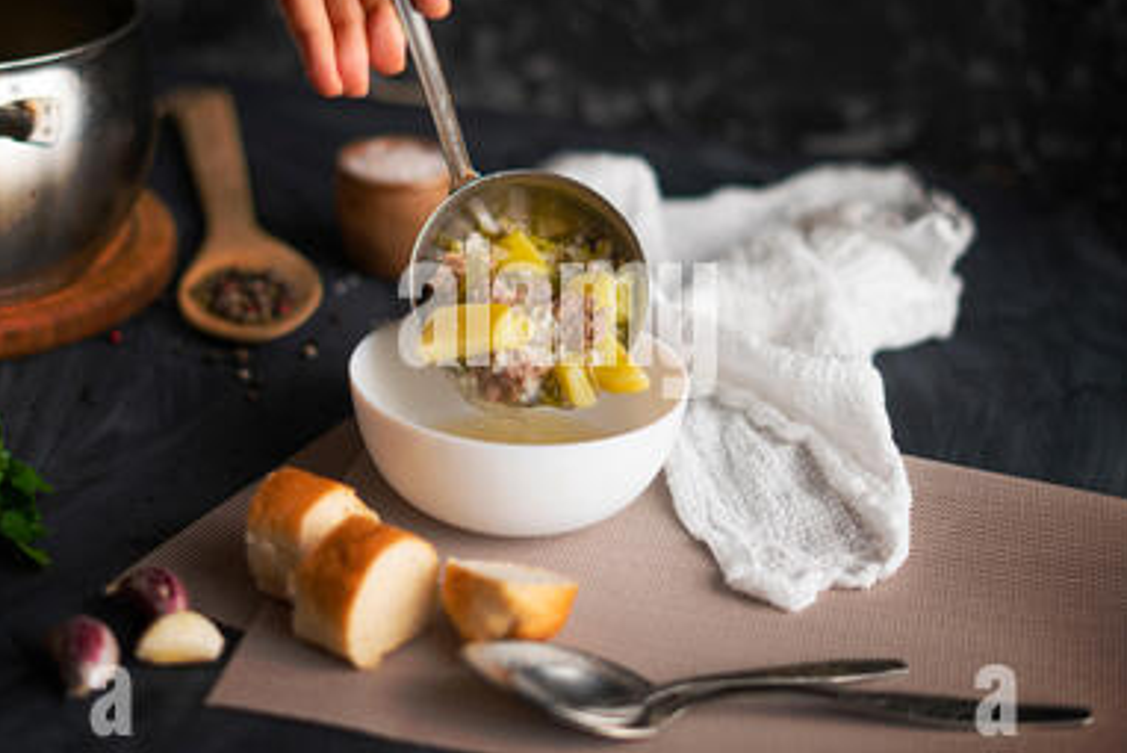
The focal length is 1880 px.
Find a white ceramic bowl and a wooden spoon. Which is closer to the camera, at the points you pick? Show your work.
White ceramic bowl: at (511, 470), depth ≈ 71.4 cm
Wooden spoon: at (231, 219), depth ≈ 97.2 cm
Depths: 71.4 < 97.2
Answer: white ceramic bowl
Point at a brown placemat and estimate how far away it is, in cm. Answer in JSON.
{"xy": [688, 621], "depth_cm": 71.0}
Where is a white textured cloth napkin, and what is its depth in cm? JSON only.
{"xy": [798, 361], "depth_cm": 82.2}
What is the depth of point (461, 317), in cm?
74.6
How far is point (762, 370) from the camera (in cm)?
82.8
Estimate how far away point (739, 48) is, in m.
1.140
